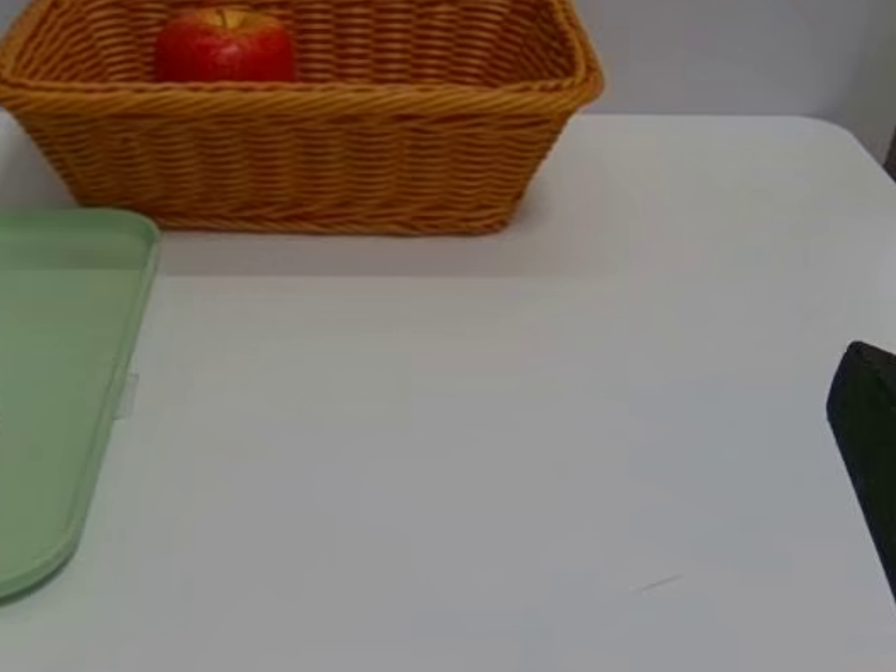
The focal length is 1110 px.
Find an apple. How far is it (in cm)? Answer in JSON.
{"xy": [223, 43], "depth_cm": 57.1}
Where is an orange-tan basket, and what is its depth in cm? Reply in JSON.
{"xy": [396, 145], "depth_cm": 51.6}
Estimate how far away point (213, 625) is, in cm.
36.1
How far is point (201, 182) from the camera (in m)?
0.55
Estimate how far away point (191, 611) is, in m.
0.37
